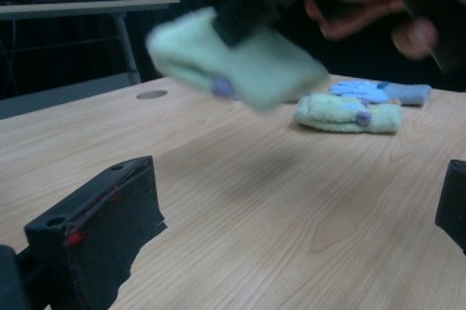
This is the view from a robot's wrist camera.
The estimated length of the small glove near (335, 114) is 11.0cm.
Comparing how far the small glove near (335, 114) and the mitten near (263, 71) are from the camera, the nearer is the mitten.
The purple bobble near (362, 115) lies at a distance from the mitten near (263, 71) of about 15.5cm.
